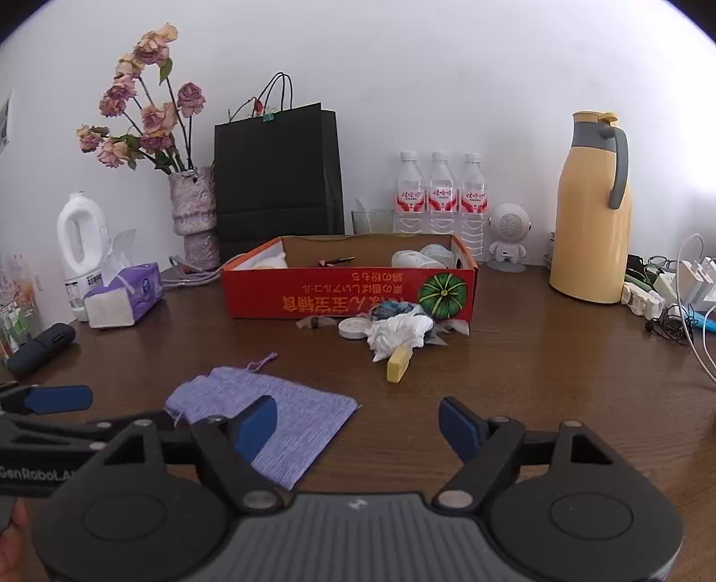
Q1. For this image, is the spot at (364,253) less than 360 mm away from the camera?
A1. no

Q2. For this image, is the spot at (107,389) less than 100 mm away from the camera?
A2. no

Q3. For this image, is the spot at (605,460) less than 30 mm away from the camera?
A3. no

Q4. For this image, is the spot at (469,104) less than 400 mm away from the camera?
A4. no

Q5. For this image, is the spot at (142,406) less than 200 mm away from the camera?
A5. no

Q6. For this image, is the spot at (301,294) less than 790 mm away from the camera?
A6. yes

